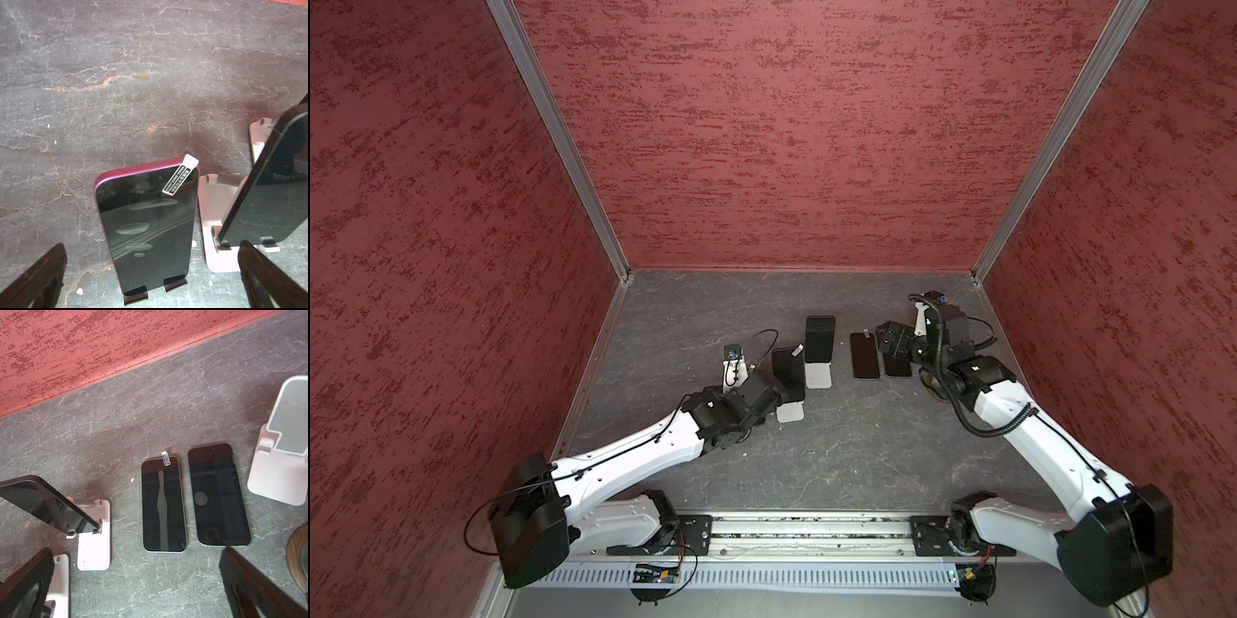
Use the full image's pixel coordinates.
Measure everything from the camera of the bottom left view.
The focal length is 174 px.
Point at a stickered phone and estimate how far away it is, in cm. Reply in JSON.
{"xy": [164, 504], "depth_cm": 29.1}
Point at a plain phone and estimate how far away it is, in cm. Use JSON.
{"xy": [218, 496], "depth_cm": 26.4}
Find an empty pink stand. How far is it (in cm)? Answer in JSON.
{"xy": [277, 474], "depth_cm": 24.6}
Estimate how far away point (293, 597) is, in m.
0.206
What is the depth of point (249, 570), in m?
0.073
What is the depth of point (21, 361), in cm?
46.2
